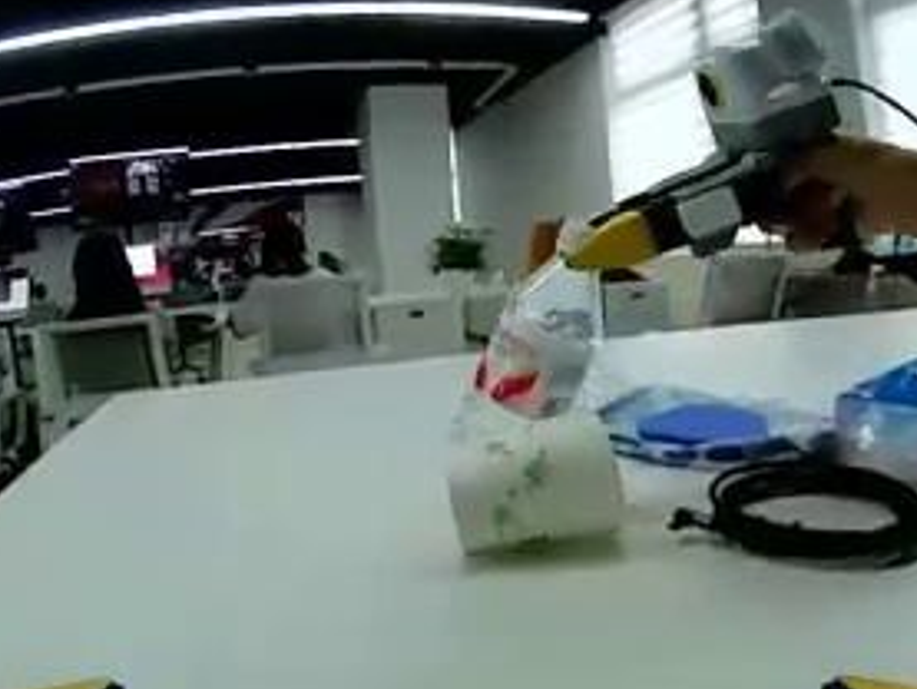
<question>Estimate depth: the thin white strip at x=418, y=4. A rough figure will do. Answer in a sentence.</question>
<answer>The camera sees the thin white strip at x=418, y=4 at a depth of 450 cm.</answer>
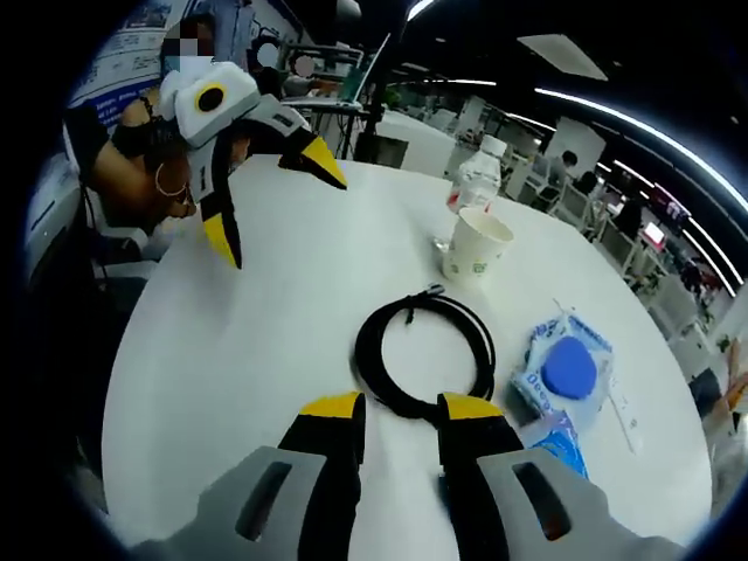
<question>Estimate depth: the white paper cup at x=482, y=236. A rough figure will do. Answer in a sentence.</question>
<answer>The camera sees the white paper cup at x=482, y=236 at a depth of 26 cm.</answer>
